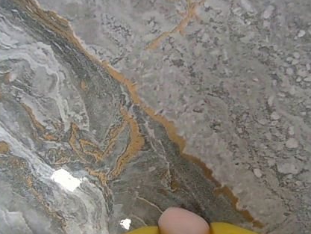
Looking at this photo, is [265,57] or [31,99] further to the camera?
[31,99]

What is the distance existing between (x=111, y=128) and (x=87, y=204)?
29 millimetres

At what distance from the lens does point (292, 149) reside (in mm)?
83

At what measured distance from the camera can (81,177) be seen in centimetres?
10.1

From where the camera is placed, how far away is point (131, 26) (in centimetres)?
9.0

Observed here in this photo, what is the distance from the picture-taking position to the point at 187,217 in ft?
0.282

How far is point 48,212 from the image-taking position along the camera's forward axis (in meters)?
0.107

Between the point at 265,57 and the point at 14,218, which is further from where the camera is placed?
the point at 14,218

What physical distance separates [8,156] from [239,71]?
0.278 ft

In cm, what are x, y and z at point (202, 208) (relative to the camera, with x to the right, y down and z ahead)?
(1.5, 3.0, 9.2)

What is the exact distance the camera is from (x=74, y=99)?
9.8 centimetres

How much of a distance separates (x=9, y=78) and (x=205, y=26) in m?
0.068

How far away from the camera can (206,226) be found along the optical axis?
0.282 ft

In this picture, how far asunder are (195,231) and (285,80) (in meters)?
0.051

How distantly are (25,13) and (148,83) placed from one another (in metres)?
0.046

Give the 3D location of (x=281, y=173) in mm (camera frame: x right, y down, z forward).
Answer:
(38, 17, 85)

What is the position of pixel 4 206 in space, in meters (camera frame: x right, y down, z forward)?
(-0.055, 0.033, 0.111)

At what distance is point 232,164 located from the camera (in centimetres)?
8.8

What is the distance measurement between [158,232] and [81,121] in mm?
44

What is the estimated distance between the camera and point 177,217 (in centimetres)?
8.6
